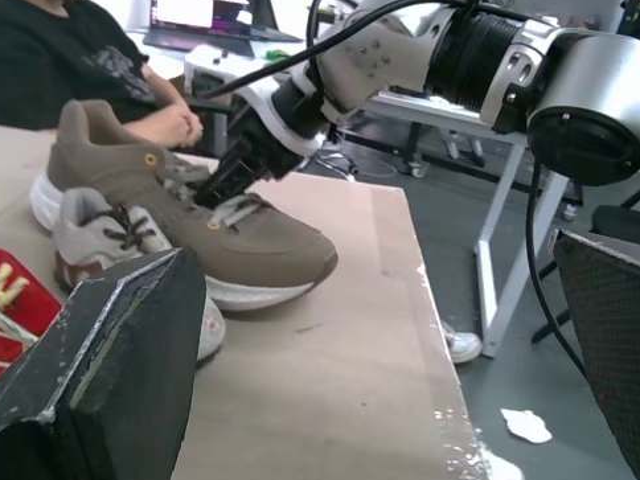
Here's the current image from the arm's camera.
1. Now determine: the seated person located at (35, 40) or point (102, 307), which is farther from the camera? Answer in a sentence.
Seen from the camera, of the seated person located at (35, 40) and point (102, 307) the further one is the seated person located at (35, 40).
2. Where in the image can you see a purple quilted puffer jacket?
I can't see the purple quilted puffer jacket here.
3. What's the depth to point (328, 81), in meters? No need to be exact. Answer in a sentence.
Looking through the camera, point (328, 81) is about 0.35 m away.
4. How far off is point (218, 325) from point (255, 160), in meters? No need to be exact. Answer in a sentence.
The actual distance between point (255, 160) and point (218, 325) is close to 0.12 m.
